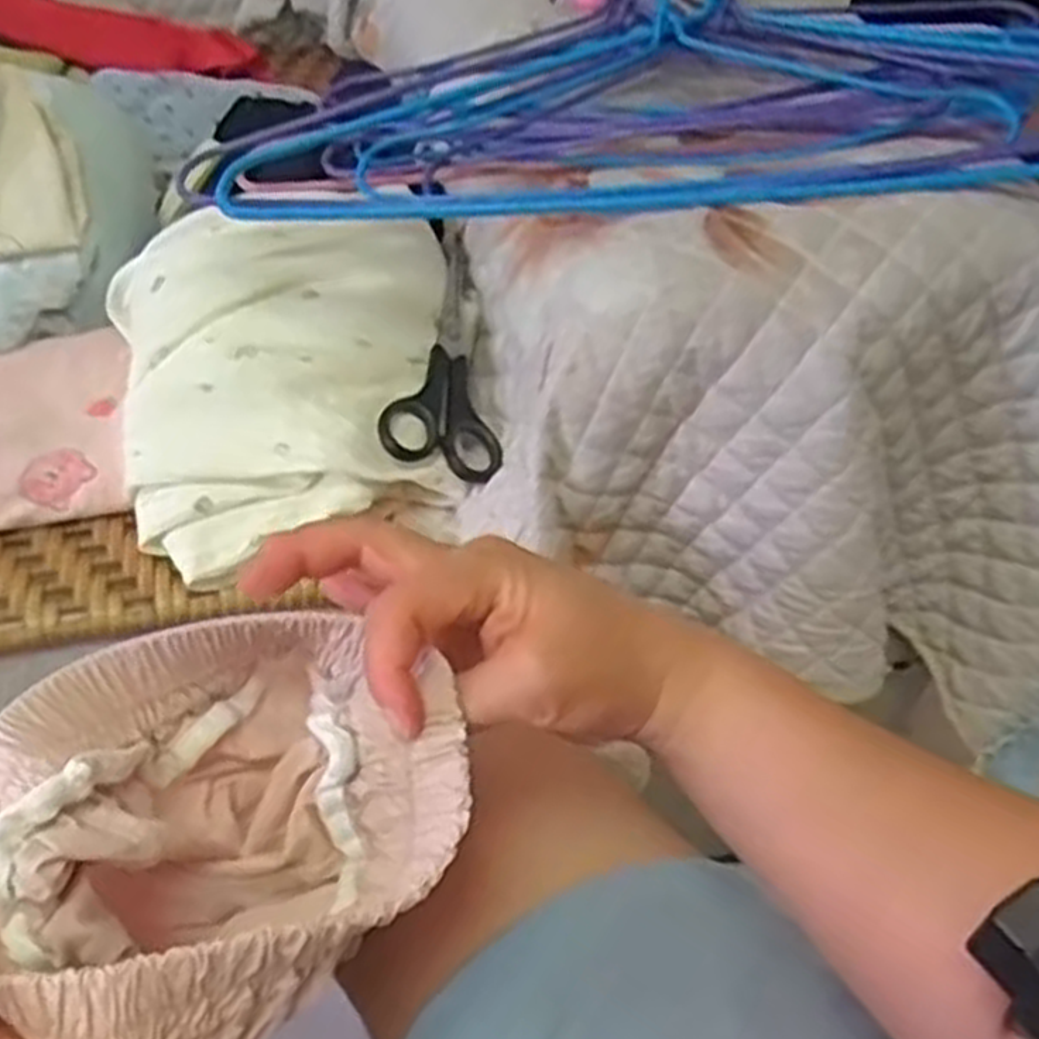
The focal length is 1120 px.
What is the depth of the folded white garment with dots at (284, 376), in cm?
60.5
